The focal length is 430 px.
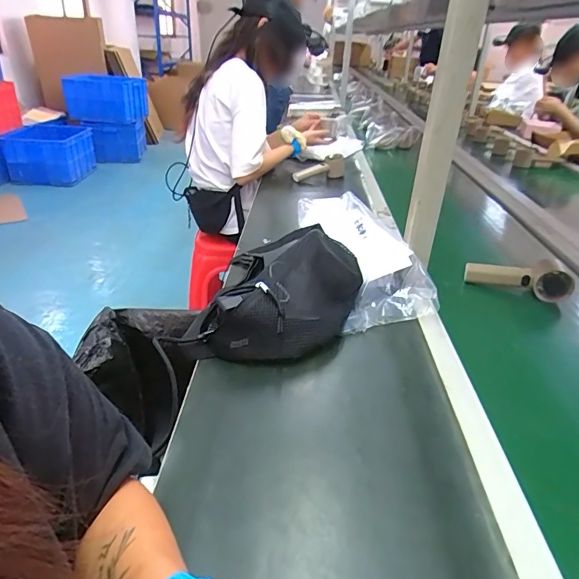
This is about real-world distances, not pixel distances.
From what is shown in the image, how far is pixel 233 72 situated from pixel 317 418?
3.852ft

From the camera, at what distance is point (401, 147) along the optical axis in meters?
1.613

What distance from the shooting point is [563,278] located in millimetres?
695

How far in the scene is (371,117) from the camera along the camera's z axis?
1.960m

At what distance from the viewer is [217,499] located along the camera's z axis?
40.0cm

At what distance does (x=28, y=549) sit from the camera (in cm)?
20.0

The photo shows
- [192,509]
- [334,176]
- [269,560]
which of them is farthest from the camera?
[334,176]

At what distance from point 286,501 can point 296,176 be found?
101.7 cm

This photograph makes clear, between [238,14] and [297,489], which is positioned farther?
[238,14]

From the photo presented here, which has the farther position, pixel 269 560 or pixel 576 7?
pixel 576 7

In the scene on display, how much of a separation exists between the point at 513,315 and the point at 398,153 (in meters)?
1.075

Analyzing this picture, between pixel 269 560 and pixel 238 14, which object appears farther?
pixel 238 14

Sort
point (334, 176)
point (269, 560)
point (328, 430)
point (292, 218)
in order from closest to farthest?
1. point (269, 560)
2. point (328, 430)
3. point (292, 218)
4. point (334, 176)

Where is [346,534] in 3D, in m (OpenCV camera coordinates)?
(0.049, 0.209, 0.370)

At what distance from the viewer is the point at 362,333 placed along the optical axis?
0.611 m

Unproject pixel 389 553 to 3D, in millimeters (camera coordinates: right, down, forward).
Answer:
(82, 216, 355)

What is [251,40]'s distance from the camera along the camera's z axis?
4.172 feet

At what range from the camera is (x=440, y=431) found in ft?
1.501

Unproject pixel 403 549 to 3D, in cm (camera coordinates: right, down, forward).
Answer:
(9.4, 21.5, 35.7)

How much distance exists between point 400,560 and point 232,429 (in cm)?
20.6

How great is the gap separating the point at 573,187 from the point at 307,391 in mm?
1458

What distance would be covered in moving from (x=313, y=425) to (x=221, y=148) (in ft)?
3.386

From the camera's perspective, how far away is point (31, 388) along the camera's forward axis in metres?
0.229
